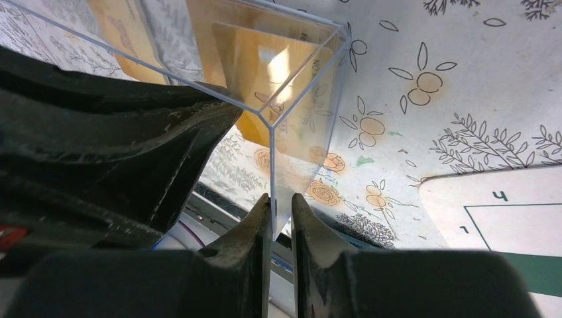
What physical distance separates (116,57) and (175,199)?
0.162 meters

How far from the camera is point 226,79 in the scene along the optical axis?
166 millimetres

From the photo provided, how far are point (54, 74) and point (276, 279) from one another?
44.4 centimetres

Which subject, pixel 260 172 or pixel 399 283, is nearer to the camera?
pixel 399 283

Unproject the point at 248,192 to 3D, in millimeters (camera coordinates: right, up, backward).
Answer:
(-36, -30, -288)

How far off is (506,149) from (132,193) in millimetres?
153

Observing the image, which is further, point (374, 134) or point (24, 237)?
point (374, 134)

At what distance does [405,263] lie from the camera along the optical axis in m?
0.033

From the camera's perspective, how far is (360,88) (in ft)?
0.435

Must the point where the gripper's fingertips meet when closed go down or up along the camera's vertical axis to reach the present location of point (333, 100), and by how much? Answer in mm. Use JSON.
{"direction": "up", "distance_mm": 49}

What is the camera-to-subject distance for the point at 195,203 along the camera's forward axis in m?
0.411

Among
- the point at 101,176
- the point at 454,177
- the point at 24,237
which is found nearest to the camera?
the point at 24,237

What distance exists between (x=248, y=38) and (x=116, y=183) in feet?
0.290

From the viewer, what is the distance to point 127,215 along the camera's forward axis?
0.102 meters

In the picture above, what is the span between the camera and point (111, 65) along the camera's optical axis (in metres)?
0.258

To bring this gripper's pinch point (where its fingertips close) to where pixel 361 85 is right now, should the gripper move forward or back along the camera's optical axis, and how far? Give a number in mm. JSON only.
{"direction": "back", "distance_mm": 18}

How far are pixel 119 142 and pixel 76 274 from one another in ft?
0.198

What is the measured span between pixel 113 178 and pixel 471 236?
0.178 metres

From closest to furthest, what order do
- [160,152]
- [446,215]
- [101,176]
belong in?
[101,176] < [160,152] < [446,215]

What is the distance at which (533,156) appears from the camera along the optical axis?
0.363 feet

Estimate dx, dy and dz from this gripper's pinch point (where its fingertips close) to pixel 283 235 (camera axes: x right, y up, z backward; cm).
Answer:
(0.0, -6.4, -17.2)

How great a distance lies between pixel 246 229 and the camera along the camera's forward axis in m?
0.095

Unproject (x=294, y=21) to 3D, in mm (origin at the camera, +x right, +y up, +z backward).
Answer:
(5, 60, -122)

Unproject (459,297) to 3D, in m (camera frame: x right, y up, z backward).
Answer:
(0.019, -0.014, -0.030)

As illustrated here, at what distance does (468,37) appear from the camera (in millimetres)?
95

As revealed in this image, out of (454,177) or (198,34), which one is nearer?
(454,177)

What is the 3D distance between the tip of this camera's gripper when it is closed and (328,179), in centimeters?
5.8
